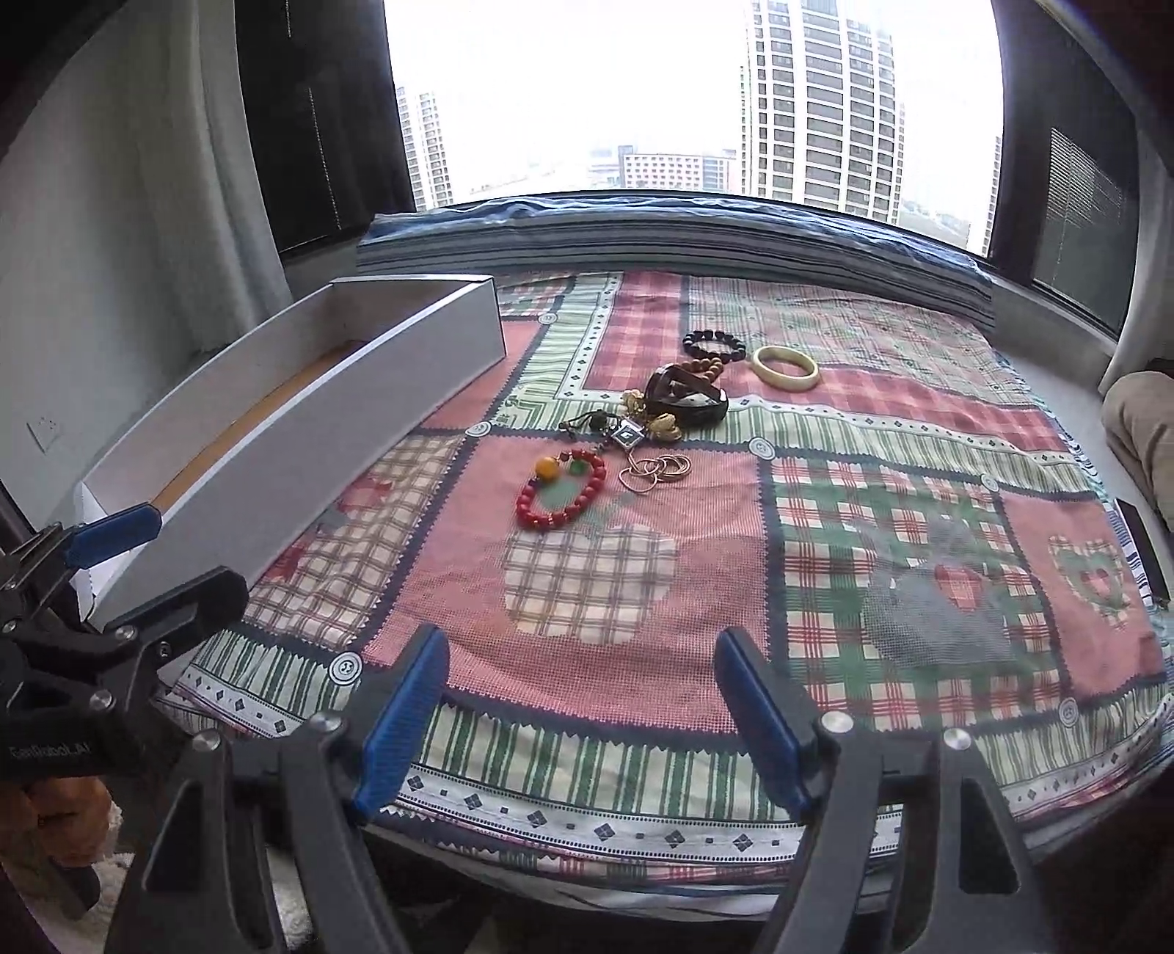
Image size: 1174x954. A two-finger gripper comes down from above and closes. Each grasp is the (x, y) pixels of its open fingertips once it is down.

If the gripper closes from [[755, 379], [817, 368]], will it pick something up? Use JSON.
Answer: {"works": true}

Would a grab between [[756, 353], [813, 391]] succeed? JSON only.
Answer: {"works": true}

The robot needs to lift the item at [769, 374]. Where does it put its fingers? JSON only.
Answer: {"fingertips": [[745, 361], [825, 381]]}

